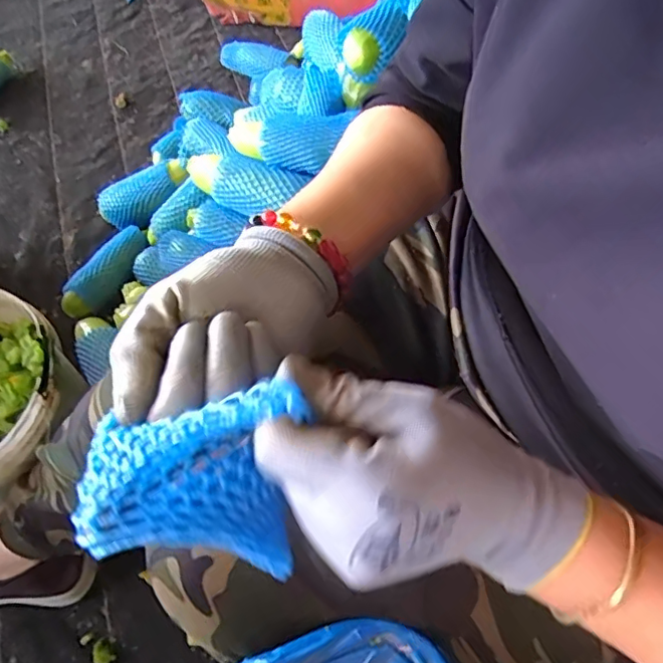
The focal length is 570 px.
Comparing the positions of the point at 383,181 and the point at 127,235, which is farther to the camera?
the point at 127,235

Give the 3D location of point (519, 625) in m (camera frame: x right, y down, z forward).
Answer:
(0.118, 0.184, 0.355)

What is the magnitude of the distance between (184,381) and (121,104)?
1.136 m

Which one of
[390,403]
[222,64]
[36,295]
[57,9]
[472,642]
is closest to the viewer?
[390,403]

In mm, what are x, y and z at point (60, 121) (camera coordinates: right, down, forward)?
(-570, -443, 1193)

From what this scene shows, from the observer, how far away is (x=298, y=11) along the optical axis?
1.232m

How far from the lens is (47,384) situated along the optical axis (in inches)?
24.55

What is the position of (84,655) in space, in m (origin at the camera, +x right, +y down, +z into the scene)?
(-0.306, 0.402, 0.705)

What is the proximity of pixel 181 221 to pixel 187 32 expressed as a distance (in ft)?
2.318

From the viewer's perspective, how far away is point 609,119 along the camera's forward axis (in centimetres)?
20.7

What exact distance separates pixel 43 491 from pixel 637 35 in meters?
0.620

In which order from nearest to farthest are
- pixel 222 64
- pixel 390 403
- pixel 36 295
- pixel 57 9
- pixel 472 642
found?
1. pixel 390 403
2. pixel 472 642
3. pixel 36 295
4. pixel 222 64
5. pixel 57 9

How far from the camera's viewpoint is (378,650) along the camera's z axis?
0.343m

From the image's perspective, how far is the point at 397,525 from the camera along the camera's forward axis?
211 millimetres

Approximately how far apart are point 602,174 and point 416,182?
0.179 metres

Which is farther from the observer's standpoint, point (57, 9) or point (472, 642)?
point (57, 9)

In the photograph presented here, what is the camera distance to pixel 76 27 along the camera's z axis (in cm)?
134.9

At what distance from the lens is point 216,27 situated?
4.261 ft

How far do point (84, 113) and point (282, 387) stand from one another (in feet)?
3.890

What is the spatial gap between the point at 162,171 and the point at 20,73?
1.954ft

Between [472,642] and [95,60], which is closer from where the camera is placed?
[472,642]

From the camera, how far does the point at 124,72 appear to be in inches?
50.39

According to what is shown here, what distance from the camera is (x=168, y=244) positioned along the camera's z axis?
0.805 meters
